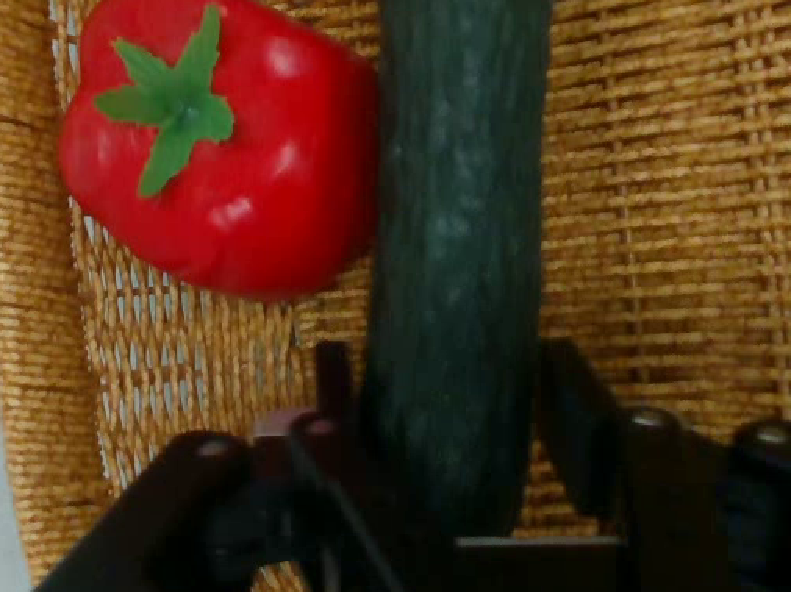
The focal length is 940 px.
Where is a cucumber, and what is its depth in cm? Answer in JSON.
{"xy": [461, 206], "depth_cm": 16.5}
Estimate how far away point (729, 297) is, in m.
0.204
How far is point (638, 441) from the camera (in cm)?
13.6
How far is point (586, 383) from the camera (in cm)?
16.5
